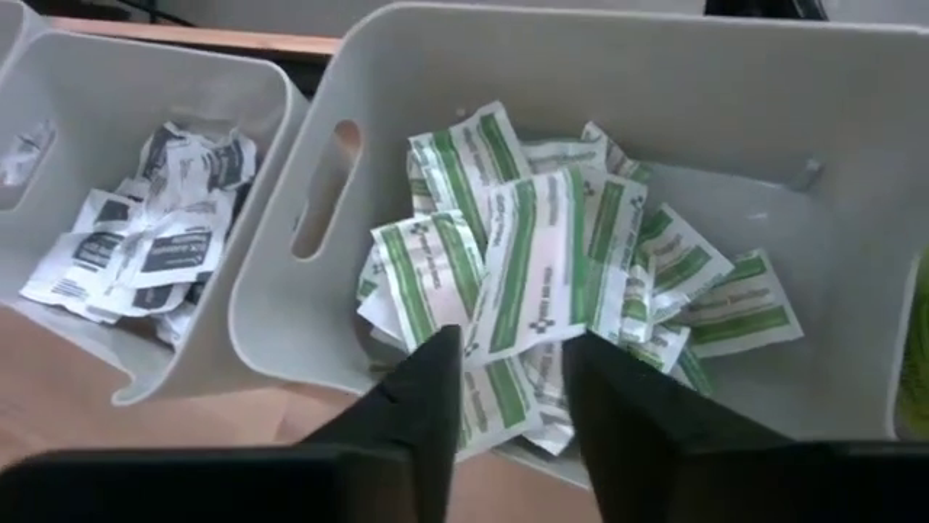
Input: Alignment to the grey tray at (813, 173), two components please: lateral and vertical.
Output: 4.5 inches right, 1.0 inches up
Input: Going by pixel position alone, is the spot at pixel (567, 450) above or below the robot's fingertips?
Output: Below
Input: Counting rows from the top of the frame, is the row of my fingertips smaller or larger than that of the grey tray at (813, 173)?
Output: Larger
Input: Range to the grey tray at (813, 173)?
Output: Roughly 6.7 inches
